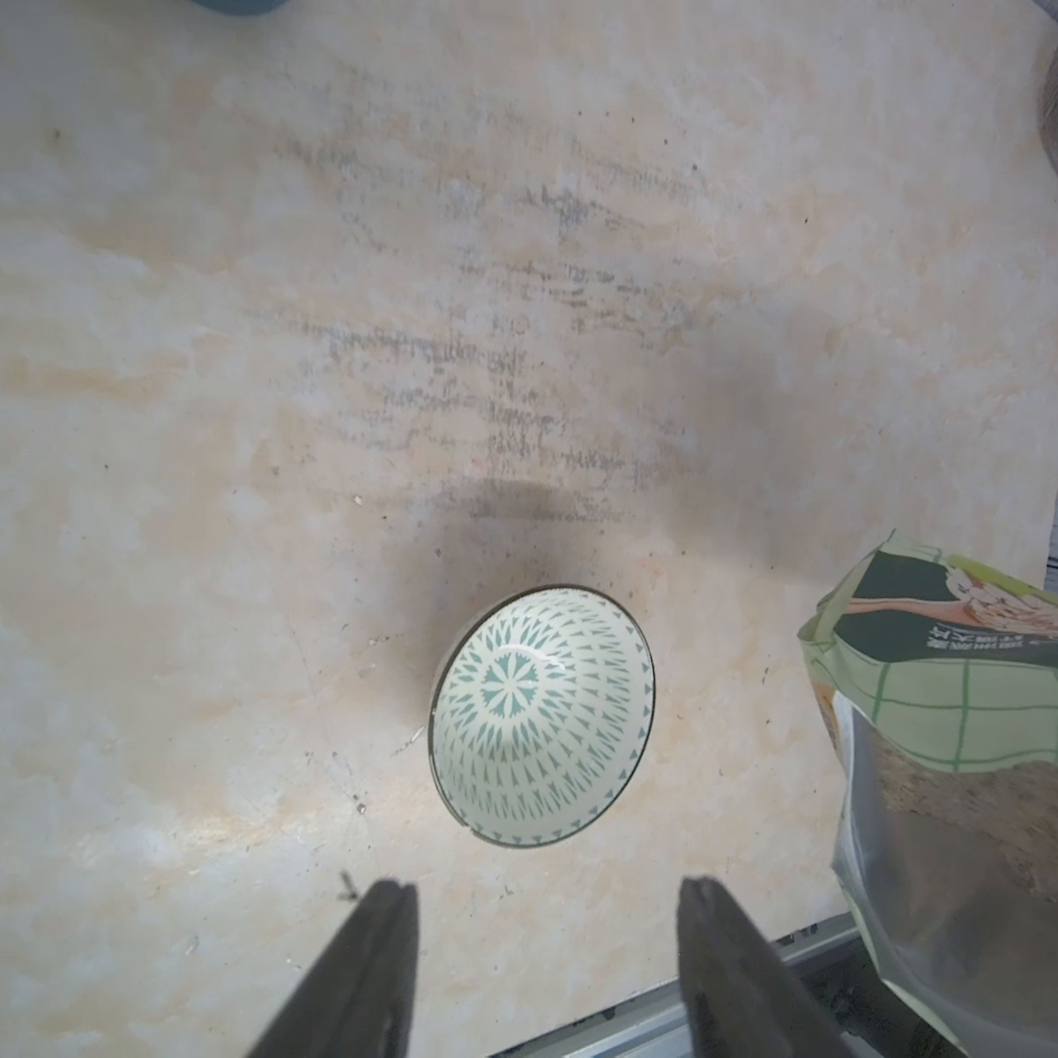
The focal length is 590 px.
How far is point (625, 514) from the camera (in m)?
0.35
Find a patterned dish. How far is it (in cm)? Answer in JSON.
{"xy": [547, 681], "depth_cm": 32.3}
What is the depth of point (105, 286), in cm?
22.3
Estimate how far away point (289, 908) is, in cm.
28.5
